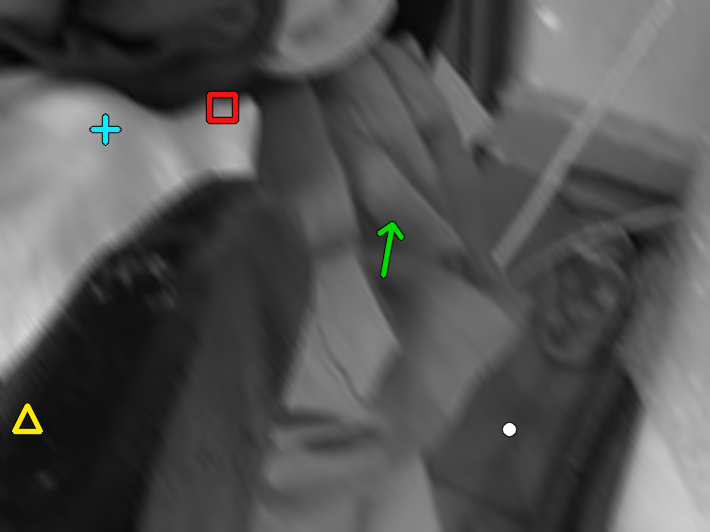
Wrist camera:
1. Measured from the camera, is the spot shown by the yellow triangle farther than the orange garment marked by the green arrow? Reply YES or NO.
NO
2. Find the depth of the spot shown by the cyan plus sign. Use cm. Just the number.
27.9
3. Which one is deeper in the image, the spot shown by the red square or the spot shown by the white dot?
spot shown by the white dot
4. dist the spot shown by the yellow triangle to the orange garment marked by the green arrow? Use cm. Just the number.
27.9
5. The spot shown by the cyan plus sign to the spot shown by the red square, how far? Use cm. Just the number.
3.8
